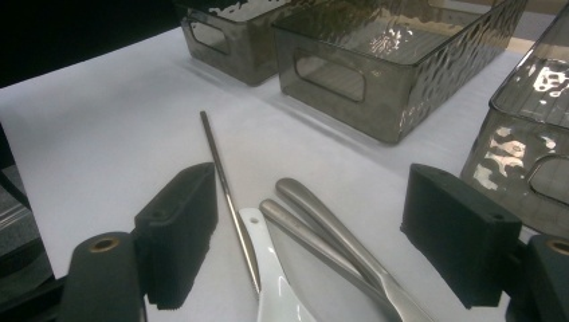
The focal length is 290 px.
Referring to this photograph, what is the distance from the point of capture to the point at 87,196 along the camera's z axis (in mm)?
252

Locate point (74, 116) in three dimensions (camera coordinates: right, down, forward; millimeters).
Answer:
(-249, -55, 344)

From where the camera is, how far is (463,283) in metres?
0.075

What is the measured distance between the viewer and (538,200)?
0.171 metres

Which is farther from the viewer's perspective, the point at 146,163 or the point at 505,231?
the point at 146,163

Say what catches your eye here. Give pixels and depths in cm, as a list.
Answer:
- white spoon (269, 282): 18.2 cm

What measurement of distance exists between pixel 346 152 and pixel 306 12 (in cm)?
16.3

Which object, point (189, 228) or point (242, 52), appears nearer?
point (189, 228)

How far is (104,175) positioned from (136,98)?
12.9 centimetres

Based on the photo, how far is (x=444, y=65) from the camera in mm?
243

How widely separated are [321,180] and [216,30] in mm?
222

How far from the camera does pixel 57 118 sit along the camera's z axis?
0.343 metres

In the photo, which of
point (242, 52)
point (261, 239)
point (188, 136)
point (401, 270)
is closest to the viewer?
point (401, 270)

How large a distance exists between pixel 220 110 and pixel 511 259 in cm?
29.6

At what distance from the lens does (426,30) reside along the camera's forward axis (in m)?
0.411

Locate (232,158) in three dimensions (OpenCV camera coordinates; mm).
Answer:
(-46, -3, 267)

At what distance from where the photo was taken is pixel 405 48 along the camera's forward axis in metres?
0.378

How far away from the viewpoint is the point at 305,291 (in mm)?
178
